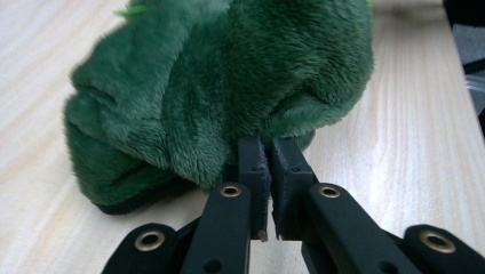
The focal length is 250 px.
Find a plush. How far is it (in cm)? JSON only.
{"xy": [214, 71], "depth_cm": 10.8}
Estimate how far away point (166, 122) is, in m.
0.108
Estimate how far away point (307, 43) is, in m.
0.093
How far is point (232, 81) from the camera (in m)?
0.106
